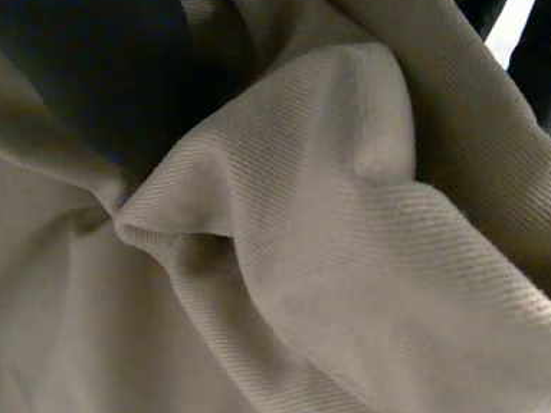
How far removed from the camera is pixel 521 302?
2.35 inches

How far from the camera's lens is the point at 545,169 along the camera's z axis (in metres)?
0.071

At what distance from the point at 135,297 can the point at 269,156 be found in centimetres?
5.7

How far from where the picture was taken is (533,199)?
0.071m

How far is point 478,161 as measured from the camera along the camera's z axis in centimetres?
7.6

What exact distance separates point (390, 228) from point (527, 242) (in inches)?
0.87

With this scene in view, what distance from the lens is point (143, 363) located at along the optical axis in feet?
0.384

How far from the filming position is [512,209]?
7.3cm

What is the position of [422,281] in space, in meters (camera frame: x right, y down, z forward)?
(0.017, 0.008, 0.063)

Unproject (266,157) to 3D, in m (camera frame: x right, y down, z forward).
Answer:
(-0.001, -0.006, 0.074)

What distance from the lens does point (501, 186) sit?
74 millimetres

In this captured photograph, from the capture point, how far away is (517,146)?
0.240 ft
